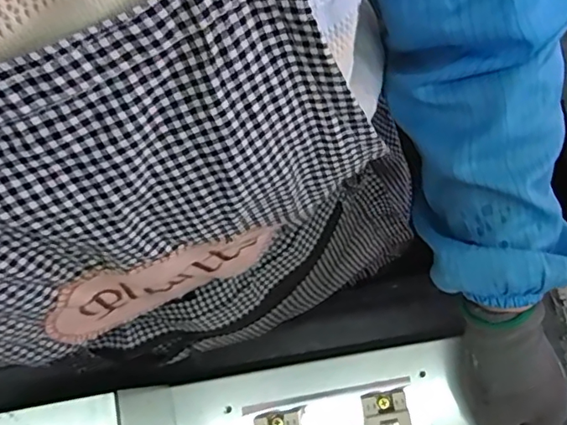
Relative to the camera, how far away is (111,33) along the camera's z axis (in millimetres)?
165

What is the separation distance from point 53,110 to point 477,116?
0.224m

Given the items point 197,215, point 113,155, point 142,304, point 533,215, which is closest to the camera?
point 113,155

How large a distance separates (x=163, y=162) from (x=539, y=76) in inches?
8.54

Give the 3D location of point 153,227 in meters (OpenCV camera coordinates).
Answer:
(-0.048, 0.007, 0.219)

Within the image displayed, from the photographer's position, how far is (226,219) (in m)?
0.224

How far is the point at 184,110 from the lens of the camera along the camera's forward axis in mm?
186

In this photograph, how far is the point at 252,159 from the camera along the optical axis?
0.665 feet

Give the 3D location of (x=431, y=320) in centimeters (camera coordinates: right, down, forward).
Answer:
(13.5, 9.9, 47.2)

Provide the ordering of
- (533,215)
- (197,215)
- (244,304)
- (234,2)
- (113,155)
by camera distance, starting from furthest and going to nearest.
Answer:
(244,304), (533,215), (197,215), (113,155), (234,2)

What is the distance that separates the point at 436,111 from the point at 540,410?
218 millimetres

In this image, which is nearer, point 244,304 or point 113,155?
point 113,155

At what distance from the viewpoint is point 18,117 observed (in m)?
0.177

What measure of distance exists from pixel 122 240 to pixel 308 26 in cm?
10.3

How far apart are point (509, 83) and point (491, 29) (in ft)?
0.137

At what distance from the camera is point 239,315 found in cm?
37.3

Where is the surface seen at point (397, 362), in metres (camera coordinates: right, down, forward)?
(0.091, 0.119, 0.413)

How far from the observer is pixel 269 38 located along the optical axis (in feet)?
0.586

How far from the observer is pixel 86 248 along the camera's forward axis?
0.732 ft

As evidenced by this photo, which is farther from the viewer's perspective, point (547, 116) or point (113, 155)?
point (547, 116)

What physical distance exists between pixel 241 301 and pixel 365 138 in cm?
18.4

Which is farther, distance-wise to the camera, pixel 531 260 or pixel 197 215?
pixel 531 260

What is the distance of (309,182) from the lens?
0.234 meters
